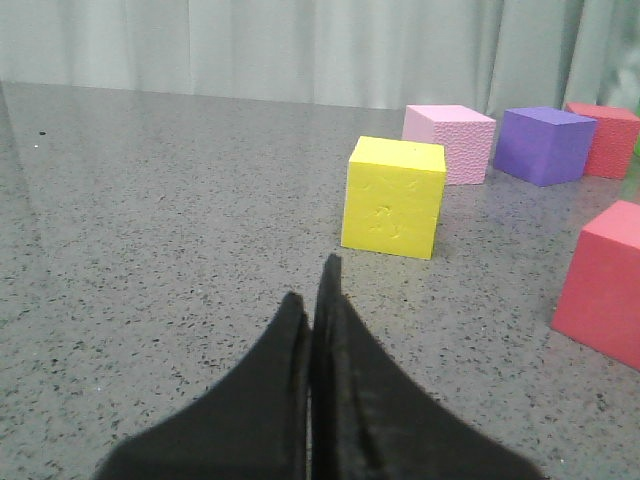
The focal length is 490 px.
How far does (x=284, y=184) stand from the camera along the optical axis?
432mm

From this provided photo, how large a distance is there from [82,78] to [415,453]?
0.816 m

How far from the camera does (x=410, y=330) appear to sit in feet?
0.829

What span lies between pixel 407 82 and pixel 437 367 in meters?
0.576

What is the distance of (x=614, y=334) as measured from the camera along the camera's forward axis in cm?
23.8

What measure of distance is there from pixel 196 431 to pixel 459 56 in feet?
2.404

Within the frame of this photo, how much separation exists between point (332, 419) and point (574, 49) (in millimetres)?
766

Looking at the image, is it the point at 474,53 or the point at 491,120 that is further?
the point at 474,53

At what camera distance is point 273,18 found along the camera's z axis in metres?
0.702

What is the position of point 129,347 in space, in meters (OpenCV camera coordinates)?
(-0.089, 0.060, 0.229)

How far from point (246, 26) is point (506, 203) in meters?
0.469

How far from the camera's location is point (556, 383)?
0.735 feet

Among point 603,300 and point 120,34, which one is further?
point 120,34

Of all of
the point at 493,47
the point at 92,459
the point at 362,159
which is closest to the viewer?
the point at 92,459

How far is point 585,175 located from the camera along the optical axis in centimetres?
50.2

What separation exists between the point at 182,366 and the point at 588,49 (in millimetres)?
714

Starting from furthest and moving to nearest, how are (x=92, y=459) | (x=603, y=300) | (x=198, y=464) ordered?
(x=603, y=300) > (x=92, y=459) > (x=198, y=464)

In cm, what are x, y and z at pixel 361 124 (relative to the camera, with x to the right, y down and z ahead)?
(5.4, -12.4, 65.0)

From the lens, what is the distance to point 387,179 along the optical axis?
30.6cm

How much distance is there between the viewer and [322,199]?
1.335 feet

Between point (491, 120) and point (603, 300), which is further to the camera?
point (491, 120)

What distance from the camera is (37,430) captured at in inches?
7.26

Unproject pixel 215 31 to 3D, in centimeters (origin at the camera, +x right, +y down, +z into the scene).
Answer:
(-15.1, -26.8, 70.9)
